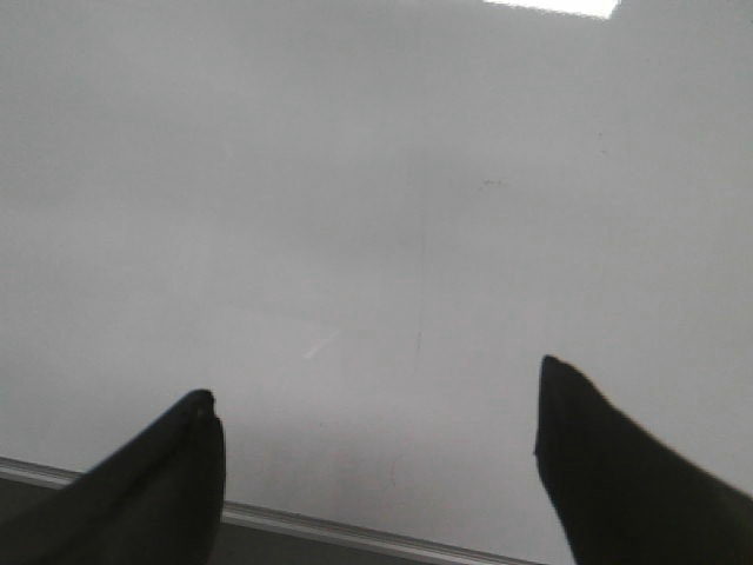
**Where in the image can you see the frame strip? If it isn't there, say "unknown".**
column 354, row 531

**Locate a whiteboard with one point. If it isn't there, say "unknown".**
column 354, row 177

